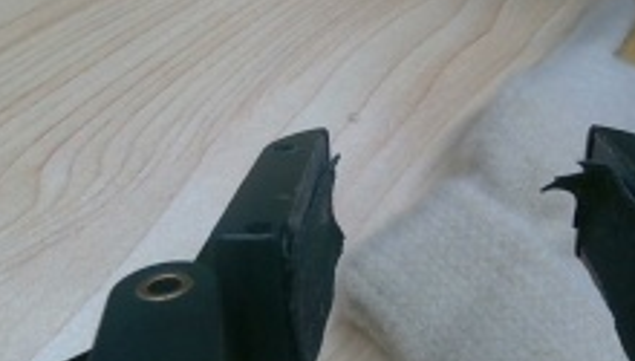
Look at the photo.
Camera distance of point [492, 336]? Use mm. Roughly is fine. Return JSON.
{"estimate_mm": 155}
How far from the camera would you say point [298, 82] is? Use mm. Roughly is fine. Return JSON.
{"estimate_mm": 218}
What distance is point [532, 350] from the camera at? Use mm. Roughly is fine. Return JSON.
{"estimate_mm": 154}
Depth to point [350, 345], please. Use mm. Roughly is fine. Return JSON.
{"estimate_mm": 165}
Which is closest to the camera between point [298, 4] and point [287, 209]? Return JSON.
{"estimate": "point [287, 209]"}
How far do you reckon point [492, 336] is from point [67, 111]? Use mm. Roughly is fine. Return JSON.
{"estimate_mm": 144}
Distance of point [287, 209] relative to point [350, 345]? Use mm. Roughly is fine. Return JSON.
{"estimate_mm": 93}
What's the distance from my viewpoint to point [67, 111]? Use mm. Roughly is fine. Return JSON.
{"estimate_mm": 207}
